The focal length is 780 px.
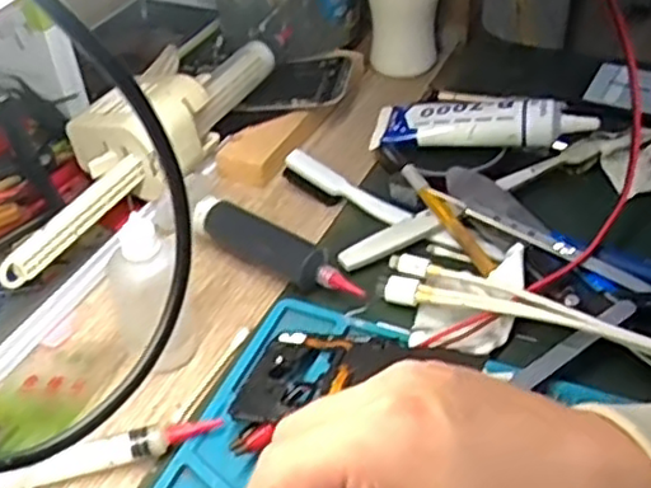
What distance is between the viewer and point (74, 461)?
1.128 feet

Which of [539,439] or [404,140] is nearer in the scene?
[539,439]

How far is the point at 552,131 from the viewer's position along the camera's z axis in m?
0.48

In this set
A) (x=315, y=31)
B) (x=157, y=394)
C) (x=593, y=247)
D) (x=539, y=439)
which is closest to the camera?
(x=539, y=439)

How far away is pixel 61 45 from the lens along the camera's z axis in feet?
1.62

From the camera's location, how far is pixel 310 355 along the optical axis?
0.38 m

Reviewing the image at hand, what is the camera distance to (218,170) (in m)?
0.51

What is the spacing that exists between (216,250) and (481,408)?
9.52 inches

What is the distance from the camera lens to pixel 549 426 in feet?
0.79

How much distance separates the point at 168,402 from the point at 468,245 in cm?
17.8

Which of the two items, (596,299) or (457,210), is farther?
(457,210)

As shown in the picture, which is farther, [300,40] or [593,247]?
[300,40]

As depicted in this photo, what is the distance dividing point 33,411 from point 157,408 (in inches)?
2.26

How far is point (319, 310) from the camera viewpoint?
0.40 m

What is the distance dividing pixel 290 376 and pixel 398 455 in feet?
0.46

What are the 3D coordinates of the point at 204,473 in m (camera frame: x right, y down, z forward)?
(-0.052, 0.099, 0.337)

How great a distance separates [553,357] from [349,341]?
0.10 meters

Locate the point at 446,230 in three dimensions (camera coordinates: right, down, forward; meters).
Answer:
(0.068, -0.007, 0.439)

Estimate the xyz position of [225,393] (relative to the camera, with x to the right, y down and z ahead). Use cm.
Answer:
(-4.7, 7.0, 36.7)

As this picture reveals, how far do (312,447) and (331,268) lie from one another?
0.18 metres

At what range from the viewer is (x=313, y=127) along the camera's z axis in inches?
20.75

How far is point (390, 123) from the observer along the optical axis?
50.9 centimetres

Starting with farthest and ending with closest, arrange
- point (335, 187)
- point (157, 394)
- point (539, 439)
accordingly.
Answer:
point (335, 187) → point (157, 394) → point (539, 439)
